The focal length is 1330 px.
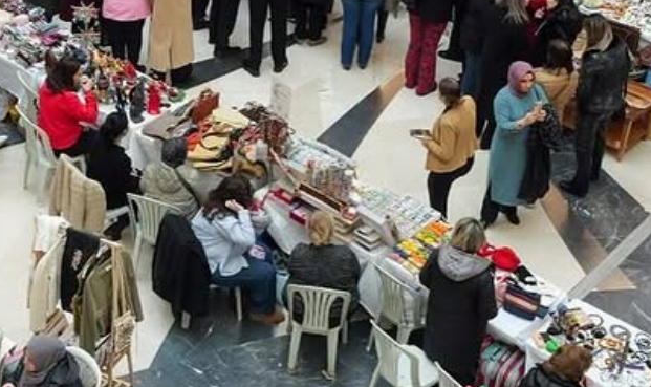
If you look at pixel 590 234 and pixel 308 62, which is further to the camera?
pixel 308 62

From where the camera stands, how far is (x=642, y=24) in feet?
35.4

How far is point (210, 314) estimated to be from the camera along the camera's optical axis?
856cm

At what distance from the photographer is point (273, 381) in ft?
26.6

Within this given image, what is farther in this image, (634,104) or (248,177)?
(634,104)

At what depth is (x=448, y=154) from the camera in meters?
8.79

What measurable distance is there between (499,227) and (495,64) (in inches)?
48.4

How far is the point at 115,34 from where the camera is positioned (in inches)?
412

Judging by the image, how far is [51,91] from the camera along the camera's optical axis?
29.1 feet

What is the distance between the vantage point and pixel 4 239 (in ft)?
29.9

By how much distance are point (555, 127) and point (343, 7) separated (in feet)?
9.50

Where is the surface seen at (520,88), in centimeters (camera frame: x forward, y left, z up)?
(866, -127, 68)

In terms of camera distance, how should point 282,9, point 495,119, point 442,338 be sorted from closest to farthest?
point 442,338 → point 495,119 → point 282,9

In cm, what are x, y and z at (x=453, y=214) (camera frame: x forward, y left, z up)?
(976, -94, -15)

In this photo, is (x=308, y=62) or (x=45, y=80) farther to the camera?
(x=308, y=62)

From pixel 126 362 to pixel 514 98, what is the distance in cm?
301

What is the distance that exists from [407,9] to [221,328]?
4274 mm

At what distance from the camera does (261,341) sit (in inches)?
330

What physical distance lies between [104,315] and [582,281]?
3412 mm

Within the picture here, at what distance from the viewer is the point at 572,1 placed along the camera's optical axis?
33.5 feet

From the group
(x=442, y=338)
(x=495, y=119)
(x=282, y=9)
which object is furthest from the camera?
(x=282, y=9)

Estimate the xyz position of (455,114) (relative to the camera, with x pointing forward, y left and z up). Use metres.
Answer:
(8.63, -0.85, 0.51)

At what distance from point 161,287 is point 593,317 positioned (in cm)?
260
